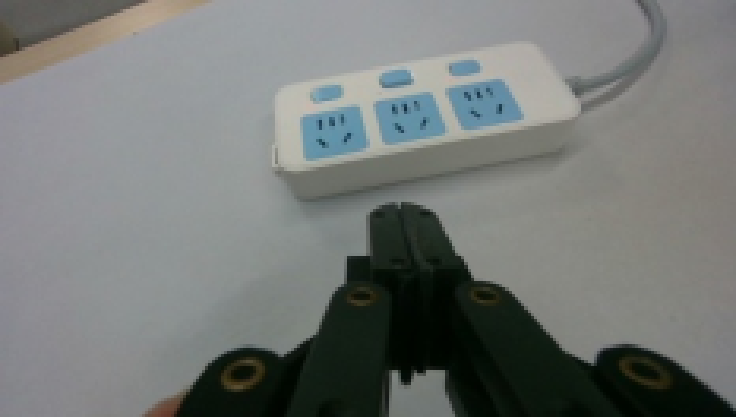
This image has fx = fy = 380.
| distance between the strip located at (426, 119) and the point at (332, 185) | 6.3 cm |
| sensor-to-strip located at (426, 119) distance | 20.6 cm |
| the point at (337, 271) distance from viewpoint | 19.4 cm |
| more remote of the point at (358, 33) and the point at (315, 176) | The point at (358, 33) |
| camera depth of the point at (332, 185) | 20.8 cm |
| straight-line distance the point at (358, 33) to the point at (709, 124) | 24.6 cm |
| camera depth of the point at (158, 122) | 26.7 cm |
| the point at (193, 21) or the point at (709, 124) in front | The point at (709, 124) |
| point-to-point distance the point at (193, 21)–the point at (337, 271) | 28.6 cm |
